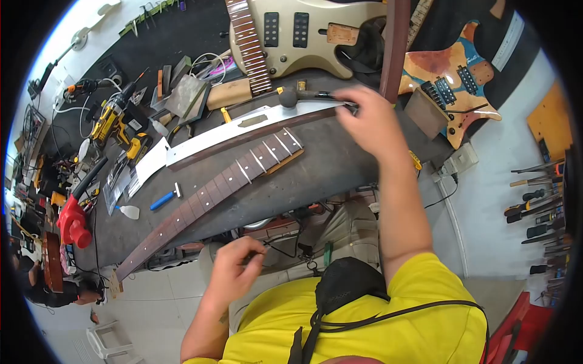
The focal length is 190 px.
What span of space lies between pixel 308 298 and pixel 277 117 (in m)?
0.402

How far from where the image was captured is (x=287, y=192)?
1.264ft

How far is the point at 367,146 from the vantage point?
0.262m

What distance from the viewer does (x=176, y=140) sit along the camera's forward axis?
0.440 meters

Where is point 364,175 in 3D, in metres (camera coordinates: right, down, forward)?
(0.162, -0.035, 0.395)

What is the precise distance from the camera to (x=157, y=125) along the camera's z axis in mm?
418

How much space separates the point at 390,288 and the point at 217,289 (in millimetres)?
302

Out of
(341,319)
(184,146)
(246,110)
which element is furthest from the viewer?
(246,110)

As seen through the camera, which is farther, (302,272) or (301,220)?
(301,220)

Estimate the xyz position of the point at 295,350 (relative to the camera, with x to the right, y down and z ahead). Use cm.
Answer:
(0.4, 21.3, 18.2)

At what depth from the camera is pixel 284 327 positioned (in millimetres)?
251

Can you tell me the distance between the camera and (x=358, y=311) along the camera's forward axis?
0.224 m

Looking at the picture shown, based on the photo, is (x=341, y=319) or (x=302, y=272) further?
(x=302, y=272)

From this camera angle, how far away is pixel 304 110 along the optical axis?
417mm

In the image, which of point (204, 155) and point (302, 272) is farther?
point (302, 272)

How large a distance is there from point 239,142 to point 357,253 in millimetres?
440

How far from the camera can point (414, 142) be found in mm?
412

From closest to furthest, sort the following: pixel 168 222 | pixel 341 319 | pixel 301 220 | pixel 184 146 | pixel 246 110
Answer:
pixel 341 319 → pixel 168 222 → pixel 184 146 → pixel 246 110 → pixel 301 220

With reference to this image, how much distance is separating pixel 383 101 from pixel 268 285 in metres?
0.520

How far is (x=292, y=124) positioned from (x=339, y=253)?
0.385 m

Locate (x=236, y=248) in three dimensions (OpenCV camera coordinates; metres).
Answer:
(-0.092, 0.094, 0.291)

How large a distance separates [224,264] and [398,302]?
27.5 centimetres

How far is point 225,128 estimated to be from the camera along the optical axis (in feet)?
1.360
